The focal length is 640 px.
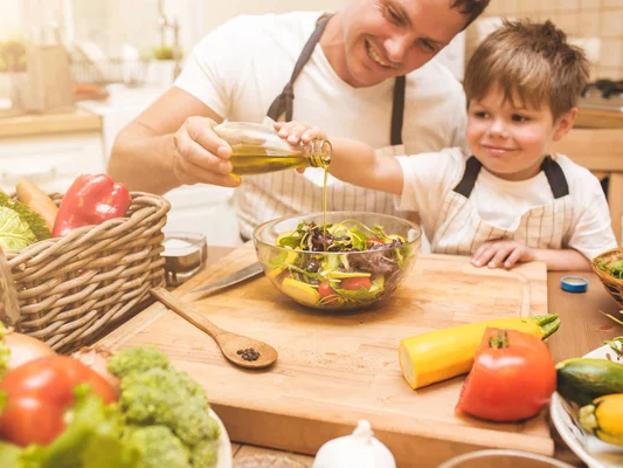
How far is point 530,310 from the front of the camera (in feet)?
3.45

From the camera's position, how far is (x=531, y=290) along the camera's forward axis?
1.14m

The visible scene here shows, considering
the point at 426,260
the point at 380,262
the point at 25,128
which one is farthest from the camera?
the point at 25,128

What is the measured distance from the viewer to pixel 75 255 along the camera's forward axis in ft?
2.78

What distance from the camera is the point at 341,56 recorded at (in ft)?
5.28

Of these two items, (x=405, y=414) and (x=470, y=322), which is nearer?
(x=405, y=414)

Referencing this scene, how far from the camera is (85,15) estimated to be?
3.13 meters

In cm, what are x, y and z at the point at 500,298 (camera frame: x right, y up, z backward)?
(33, -11, -110)

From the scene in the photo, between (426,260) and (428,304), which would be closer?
(428,304)

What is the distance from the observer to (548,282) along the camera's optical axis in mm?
1243

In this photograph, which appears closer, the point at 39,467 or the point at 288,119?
the point at 39,467

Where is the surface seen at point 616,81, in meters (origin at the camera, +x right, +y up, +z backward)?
(1.34, 0.67, -2.82)

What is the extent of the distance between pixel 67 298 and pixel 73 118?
5.38 ft

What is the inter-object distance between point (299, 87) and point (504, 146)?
0.54 m

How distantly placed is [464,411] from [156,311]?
0.53 meters

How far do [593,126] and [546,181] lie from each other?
1122 mm

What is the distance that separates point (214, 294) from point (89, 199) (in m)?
0.27

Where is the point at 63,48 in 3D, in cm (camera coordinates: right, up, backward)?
(-99, 74, -255)

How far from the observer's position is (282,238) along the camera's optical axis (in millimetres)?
1080

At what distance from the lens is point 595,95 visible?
2.60 meters

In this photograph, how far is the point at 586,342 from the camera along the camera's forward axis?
949 millimetres

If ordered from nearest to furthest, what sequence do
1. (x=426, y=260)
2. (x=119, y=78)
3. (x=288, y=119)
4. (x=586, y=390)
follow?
(x=586, y=390), (x=426, y=260), (x=288, y=119), (x=119, y=78)

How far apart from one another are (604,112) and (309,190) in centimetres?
137
